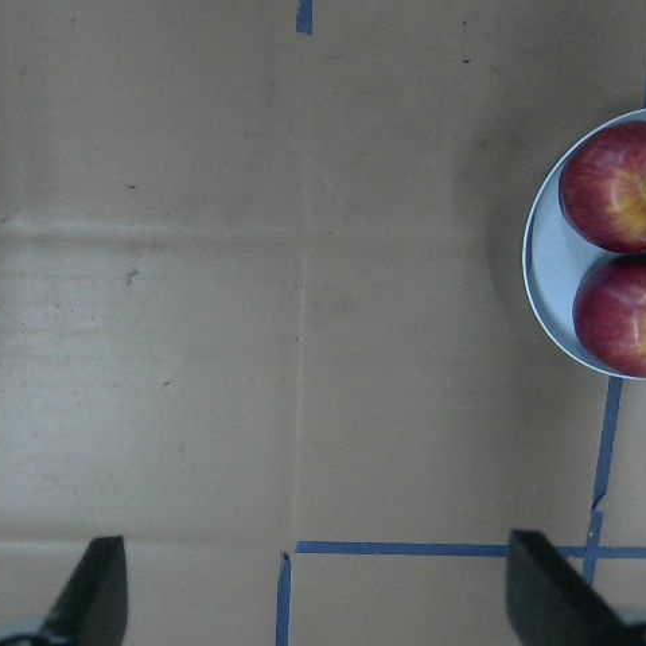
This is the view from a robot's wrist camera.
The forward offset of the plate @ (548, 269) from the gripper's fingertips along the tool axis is 28.5 cm.
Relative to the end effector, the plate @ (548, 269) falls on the right.
